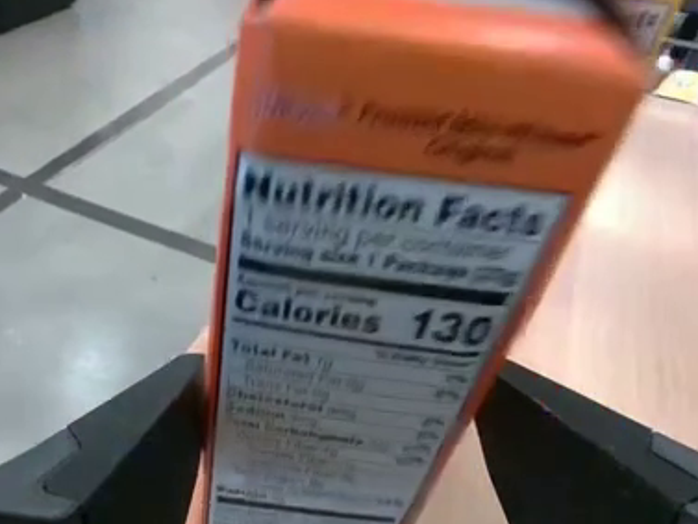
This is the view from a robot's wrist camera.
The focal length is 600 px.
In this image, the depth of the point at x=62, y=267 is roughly 163 centimetres.
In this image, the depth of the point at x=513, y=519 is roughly 9 centimetres.
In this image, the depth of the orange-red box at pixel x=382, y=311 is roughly 8 centimetres.
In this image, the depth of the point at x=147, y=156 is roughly 213 centimetres.
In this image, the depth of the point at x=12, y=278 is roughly 157 centimetres.
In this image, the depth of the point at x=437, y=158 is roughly 6 centimetres.
